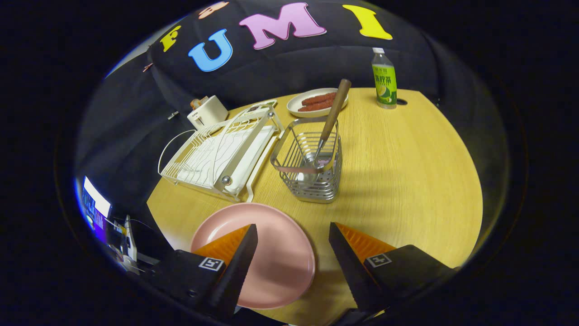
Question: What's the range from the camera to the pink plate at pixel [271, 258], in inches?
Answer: 6.9 inches.

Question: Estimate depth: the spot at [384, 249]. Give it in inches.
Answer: 3.0 inches.

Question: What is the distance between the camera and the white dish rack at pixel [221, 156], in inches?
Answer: 16.7 inches.

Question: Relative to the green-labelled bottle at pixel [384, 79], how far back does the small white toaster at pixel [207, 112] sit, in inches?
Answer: 10.9 inches.

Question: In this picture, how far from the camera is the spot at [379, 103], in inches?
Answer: 12.8 inches.

